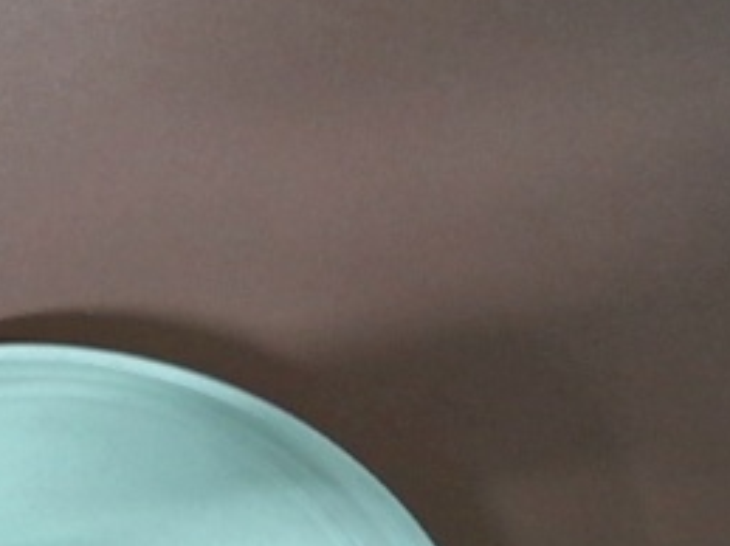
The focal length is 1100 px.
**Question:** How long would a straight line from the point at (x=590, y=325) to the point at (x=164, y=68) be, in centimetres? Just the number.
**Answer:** 10.7

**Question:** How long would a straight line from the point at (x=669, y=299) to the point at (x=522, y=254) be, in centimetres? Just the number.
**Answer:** 3.4

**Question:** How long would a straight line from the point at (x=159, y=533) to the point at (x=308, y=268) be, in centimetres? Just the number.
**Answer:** 7.0

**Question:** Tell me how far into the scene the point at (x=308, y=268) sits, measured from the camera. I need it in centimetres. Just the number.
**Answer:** 23.6

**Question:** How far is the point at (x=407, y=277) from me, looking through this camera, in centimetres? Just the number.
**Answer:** 24.0

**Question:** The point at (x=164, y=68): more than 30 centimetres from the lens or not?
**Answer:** No.

